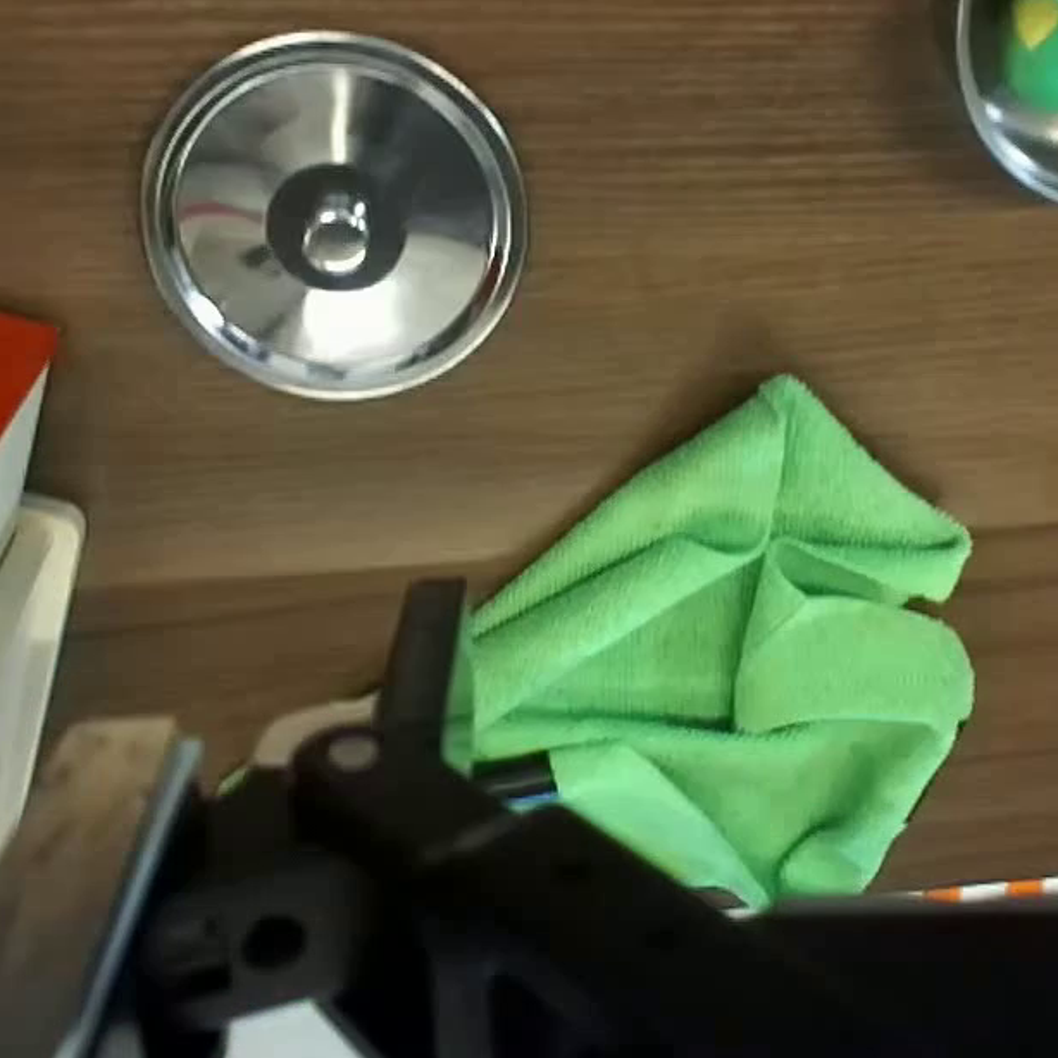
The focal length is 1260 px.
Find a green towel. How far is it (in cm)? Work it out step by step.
Pixel: (709, 657)
Opposite edges: (567, 535), (942, 758)
Apparent size = sqrt((942 - 567)**2 + (758 - 535)**2) = 436 px
True size ~ 14.2 cm
Distance from the camera = focal length * true size / apparent size = 1260 * 14.2 / 436 = 41.0 cm
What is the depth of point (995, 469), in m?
0.392
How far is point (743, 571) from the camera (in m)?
0.390
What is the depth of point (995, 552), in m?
0.409
